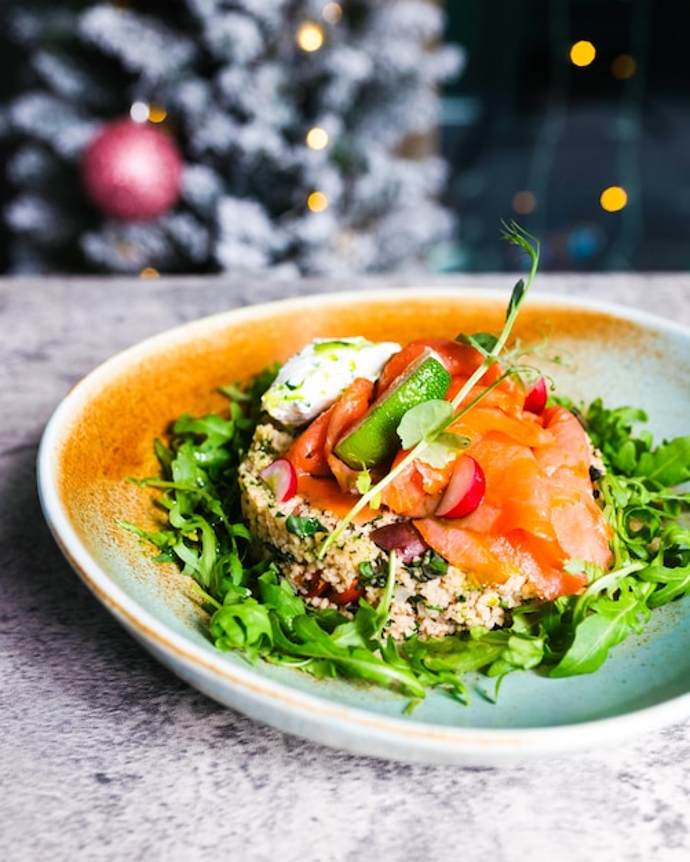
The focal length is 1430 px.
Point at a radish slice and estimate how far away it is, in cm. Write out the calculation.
Pixel: (463, 489)
Endpoints: (451, 517), (475, 461)
Apparent size = √((475 - 451)² + (517 - 461)²) = 61 px
True size ≈ 2.2 cm
Depth = focal length · true size / apparent size = 1430 · 2.2 / 61 = 51.6 cm
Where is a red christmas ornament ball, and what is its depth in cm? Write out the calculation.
Pixel: (132, 171)
Endpoints: (98, 132), (167, 211)
Apparent size = √((167 - 98)² + (211 - 132)²) = 105 px
True size ≈ 7.2 cm
Depth = focal length · true size / apparent size = 1430 · 7.2 / 105 = 98.1 cm
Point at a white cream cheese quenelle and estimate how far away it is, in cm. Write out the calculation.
Pixel: (322, 376)
Endpoints: (265, 409), (393, 342)
Apparent size = √((393 - 265)² + (409 - 342)²) = 144 px
True size ≈ 5.8 cm
Depth = focal length · true size / apparent size = 1430 · 5.8 / 144 = 57.6 cm
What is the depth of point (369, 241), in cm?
114.5
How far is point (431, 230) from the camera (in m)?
1.185
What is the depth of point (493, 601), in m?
0.515
